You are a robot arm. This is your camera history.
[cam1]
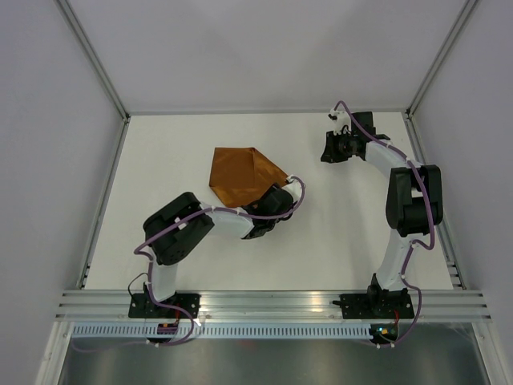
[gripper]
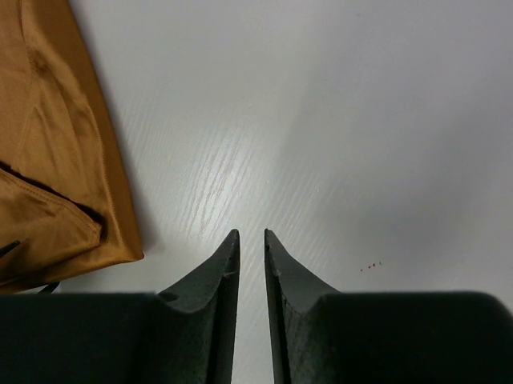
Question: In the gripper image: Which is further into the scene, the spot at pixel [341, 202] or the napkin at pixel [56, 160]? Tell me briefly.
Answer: The napkin at pixel [56, 160] is further away.

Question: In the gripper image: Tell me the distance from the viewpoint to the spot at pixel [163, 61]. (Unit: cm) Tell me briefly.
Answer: Its depth is about 22.5cm.

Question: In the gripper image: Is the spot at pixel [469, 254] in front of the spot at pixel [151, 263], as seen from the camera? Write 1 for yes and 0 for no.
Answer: 1

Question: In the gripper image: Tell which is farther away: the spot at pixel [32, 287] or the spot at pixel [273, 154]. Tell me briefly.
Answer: The more distant is the spot at pixel [32, 287].

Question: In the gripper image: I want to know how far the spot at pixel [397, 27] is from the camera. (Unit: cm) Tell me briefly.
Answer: It's about 17.8cm away.

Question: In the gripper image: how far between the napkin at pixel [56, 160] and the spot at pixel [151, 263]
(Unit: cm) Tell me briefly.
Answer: The distance is about 11.9cm.

